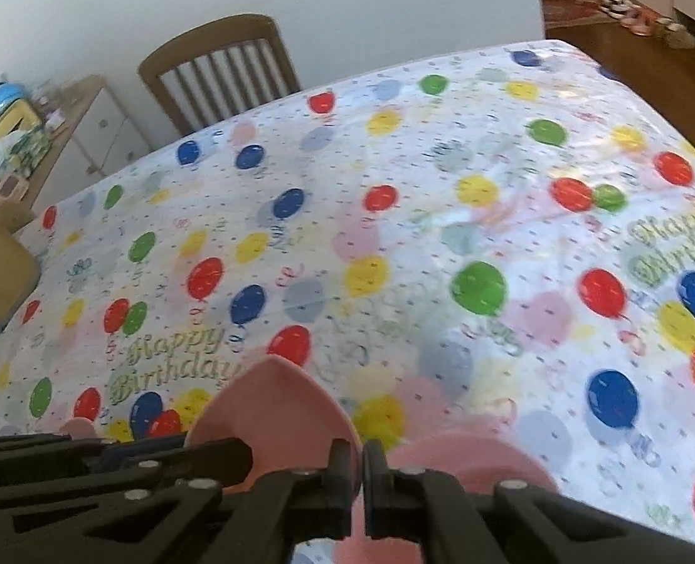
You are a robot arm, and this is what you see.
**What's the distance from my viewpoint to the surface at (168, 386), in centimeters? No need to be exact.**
41 cm.

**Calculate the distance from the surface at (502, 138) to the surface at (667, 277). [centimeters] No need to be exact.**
24 cm.

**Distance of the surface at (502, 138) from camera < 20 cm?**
No.

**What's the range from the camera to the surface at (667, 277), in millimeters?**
324 mm.

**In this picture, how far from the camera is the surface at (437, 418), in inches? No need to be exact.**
13 in.

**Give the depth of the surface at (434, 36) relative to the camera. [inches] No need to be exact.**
49 in.

